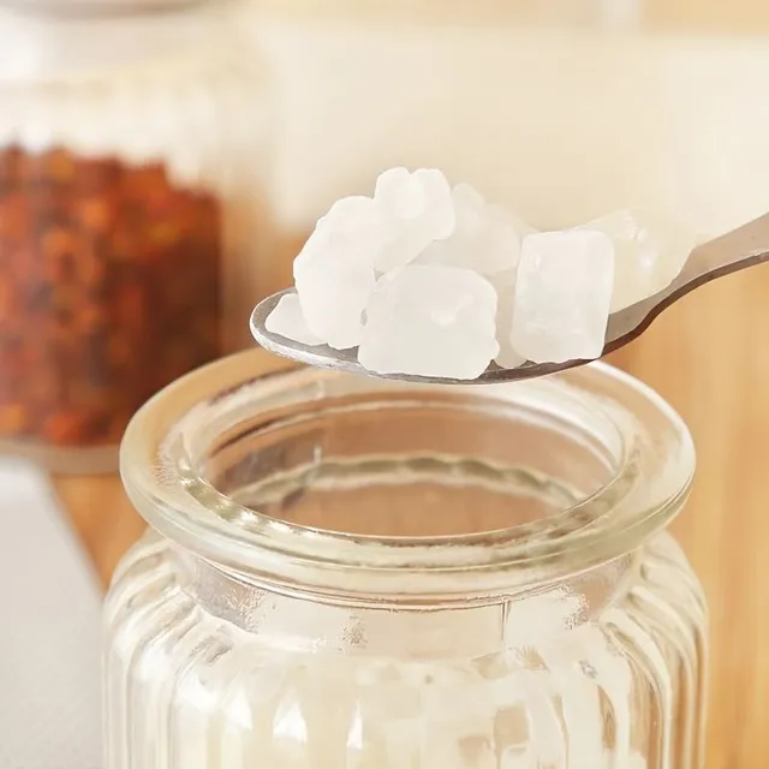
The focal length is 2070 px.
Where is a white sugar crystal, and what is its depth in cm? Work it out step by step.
Pixel: (339, 272)
Edge pixels: (327, 343), (352, 198)
Size in the image = sqrt((352 - 327)^2 + (343 - 198)^2) = 147 px
True size: about 2.0 cm
Depth = focal length * true size / size in the image = 2070 * 2.0 / 147 = 28.2 cm
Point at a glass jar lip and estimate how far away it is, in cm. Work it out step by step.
Pixel: (394, 556)
Edge pixels: (125, 484), (683, 504)
Size in the image = sqrt((683 - 125)^2 + (504 - 484)^2) = 558 px
True size: about 7.8 cm
Depth = focal length * true size / size in the image = 2070 * 7.8 / 558 = 28.9 cm
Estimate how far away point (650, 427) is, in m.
0.32
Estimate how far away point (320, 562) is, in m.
0.28
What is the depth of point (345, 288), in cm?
28.7
